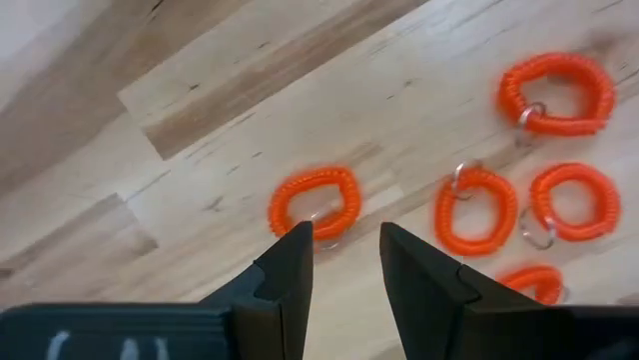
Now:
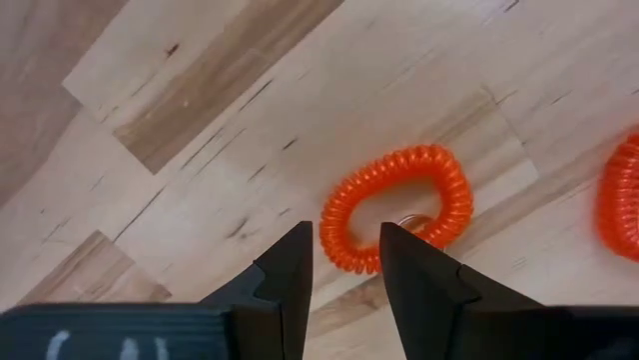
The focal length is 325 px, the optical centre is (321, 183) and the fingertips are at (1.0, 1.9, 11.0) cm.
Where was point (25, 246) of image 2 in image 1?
[56, 198]
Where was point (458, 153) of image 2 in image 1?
[357, 175]
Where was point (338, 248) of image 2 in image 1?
[278, 223]
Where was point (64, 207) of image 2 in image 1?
[94, 174]
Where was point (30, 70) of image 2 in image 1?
[98, 83]
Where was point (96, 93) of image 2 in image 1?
[137, 104]
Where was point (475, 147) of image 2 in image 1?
[367, 172]
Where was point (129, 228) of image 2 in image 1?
[139, 194]
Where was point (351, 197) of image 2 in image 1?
[290, 193]
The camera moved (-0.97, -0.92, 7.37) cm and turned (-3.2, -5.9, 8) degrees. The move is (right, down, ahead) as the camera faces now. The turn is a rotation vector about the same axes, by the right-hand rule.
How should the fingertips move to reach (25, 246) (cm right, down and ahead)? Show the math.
Same point in image 1: (56, 198)
Lens distortion: small
Corrected for the turn = (56, 198) rotated by (3.2, 5.9, -8) degrees = (111, 211)
Parallax in x = 111 - 25 = 86 px
Pixels from centre = 111 - 321 = -210 px
Depth = (focal length * move right - pixels from centre * move ahead) / parallax = (325 * (-0.97) - (-210) * 7.37) / 86 = (-315.25 - (-1547.7)) / 86 = 1232.45 / 86 = 14.3 cm
Right of the camera ~ -13.2 cm
Down from the camera ~ 2.8 cm
Offset = (right, down, depth) - fingertips = (-13.2, 2.8, 14.3) - (1.0, 1.9, 11.0) = (-14.2, 0.9, 3.3) cm
Between the fingers? no
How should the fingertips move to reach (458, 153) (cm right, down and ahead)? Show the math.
Same point in image 1: (357, 175)
Lens distortion: small
Corrected for the turn = (357, 175) rotated by (3.2, 5.9, -8) degrees = (389, 149)
Parallax in x = 389 - 458 = -69 px
Pixels from centre = 389 - 321 = 68 px
Depth = (focal length * move right - pixels from centre * move ahead) / parallax = (325 * (-0.97) - 68 * 7.37) / (-69) = (-315.25 - 501.16) / (-69) = -816.41 / (-69) = 11.8 cm
Right of the camera = (x - centre x) * depth / focal length = (458 - 321) * 11.8 / 325 = 5.0 cm
Down from the camera = (y - centre y) * depth / focal length = (153 - 183) * 11.8 / 325 = -1.1 cm
Offset = (right, down, depth) - fingertips = (5.0, -1.1, 11.8) - (1.0, 1.9, 11.0) = (4.0, -3.0, 0.8) cm
Between the fingers? no
